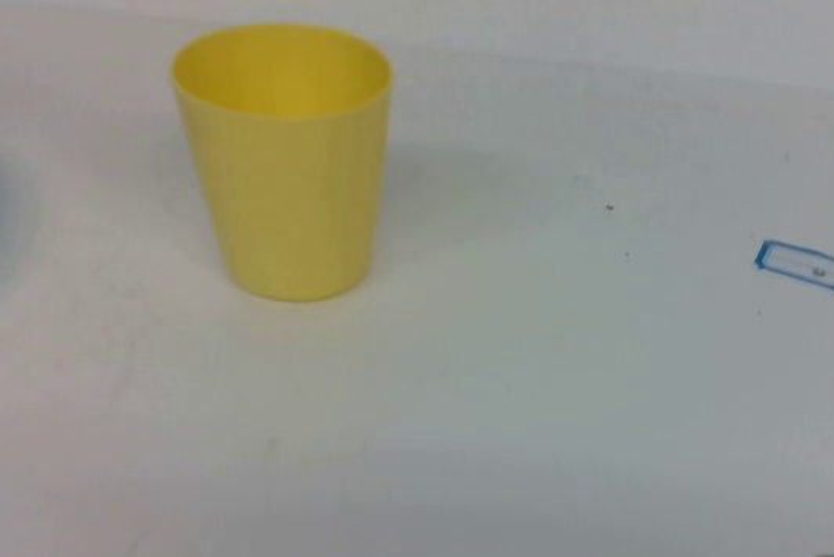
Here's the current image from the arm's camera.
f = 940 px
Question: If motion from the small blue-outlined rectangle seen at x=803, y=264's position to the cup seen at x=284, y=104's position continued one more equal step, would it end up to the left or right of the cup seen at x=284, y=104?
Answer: Left

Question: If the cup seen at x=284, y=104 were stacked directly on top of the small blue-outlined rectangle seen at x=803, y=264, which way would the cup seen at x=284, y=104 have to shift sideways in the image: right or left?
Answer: Right

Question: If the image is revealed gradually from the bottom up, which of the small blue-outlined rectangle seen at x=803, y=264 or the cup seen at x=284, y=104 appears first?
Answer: The small blue-outlined rectangle

